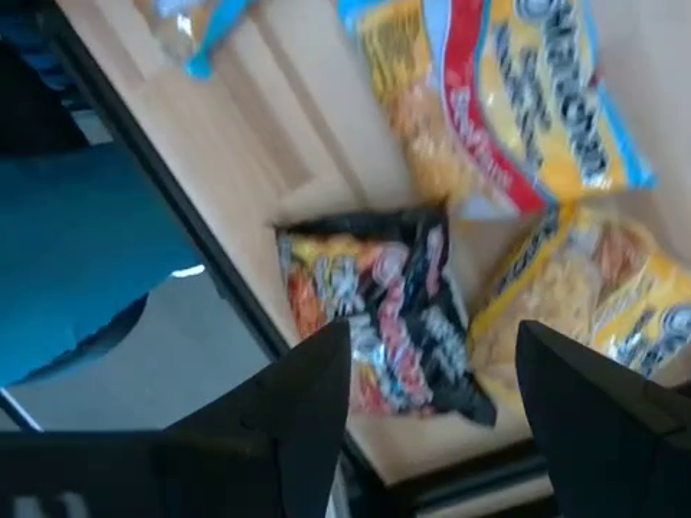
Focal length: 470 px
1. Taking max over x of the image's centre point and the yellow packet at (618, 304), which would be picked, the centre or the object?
the object
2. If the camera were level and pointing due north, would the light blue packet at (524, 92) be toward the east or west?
east
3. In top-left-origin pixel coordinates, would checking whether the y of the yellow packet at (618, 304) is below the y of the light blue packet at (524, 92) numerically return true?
no
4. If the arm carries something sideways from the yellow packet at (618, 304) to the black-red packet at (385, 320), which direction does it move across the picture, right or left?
left
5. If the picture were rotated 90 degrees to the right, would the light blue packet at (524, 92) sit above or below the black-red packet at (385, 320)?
below
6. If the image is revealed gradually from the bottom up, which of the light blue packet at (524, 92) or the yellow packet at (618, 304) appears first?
the yellow packet
